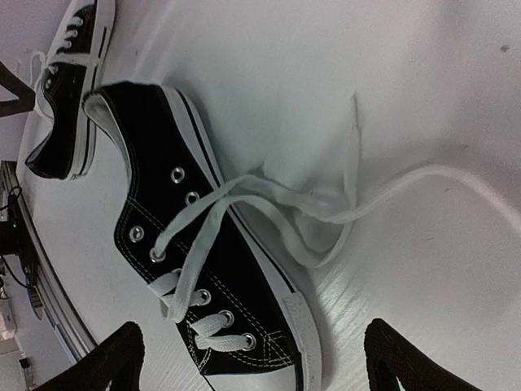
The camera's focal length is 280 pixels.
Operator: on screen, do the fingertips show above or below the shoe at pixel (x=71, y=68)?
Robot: below
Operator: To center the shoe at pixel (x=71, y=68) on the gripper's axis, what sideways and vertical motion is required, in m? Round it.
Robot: left 0.20; up 0.10
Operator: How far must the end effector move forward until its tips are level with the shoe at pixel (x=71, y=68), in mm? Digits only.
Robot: 211
